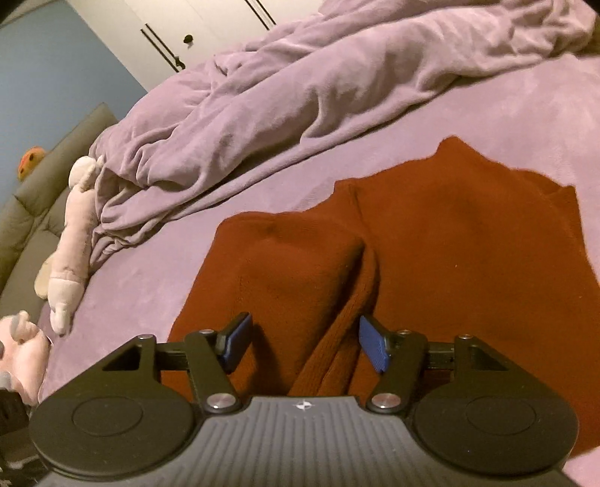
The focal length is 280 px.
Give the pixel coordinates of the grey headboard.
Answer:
(34, 210)

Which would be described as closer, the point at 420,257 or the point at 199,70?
the point at 420,257

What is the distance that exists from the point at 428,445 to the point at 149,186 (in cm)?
68.1

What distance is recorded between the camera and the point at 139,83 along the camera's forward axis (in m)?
1.790

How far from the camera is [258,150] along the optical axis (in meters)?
0.401

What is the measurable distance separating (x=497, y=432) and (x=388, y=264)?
4.92 inches

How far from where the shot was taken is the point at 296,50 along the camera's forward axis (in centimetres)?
41.0

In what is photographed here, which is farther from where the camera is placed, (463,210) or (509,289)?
(463,210)

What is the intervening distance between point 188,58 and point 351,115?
2059 millimetres

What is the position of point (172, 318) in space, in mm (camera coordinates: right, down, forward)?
(-168, 80, 326)

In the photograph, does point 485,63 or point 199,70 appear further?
point 199,70

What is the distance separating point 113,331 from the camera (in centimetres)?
41.4

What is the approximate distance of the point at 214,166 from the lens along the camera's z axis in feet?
1.413

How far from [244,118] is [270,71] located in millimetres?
149

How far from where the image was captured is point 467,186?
0.165 meters

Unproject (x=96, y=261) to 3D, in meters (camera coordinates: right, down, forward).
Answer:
(-0.657, 0.018, 0.717)

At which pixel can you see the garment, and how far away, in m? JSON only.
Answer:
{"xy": [450, 244], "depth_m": 0.144}

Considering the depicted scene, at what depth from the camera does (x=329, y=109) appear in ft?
1.108

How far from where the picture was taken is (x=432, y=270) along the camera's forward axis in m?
0.142
